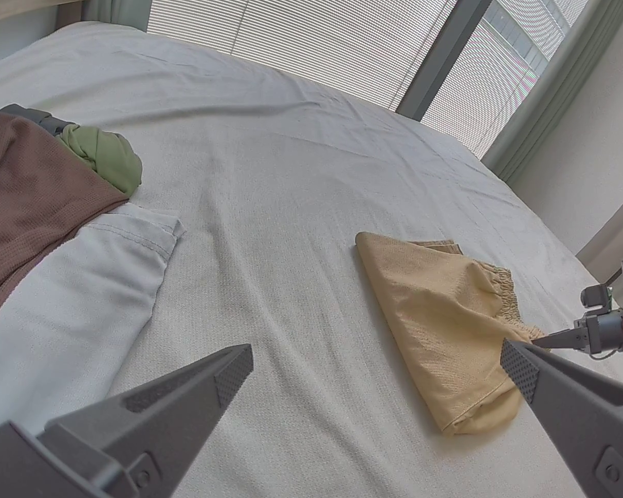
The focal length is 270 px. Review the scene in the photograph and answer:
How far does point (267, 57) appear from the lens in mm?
1007

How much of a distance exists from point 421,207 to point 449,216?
78 mm

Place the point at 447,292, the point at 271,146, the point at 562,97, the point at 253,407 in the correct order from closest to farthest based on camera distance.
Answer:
the point at 253,407 < the point at 447,292 < the point at 271,146 < the point at 562,97

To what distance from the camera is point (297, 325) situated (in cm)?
26.2

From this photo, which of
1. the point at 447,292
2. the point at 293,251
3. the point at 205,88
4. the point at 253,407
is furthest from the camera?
the point at 205,88

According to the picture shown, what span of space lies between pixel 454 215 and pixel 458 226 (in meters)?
0.04

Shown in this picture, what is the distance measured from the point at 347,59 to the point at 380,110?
1.009 ft

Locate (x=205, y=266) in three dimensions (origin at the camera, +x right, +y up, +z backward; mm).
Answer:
(-107, -19, -270)

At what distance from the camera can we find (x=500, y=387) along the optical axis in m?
0.22

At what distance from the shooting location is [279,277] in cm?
29.3

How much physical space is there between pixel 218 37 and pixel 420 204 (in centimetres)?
107.5

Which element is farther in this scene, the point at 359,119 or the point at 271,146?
the point at 359,119

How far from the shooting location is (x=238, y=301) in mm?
258

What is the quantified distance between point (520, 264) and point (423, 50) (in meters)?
1.24

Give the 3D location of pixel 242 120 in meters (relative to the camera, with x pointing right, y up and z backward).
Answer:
(-0.145, 0.247, -0.495)

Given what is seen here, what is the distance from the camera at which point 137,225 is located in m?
0.23

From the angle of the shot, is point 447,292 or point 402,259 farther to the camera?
point 402,259

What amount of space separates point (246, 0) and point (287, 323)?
122.4 centimetres

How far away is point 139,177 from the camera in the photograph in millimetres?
288

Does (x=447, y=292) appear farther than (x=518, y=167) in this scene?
No

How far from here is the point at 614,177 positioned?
0.97 m

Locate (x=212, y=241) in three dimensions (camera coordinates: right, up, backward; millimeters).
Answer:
(-109, 7, -293)

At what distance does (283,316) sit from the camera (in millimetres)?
263
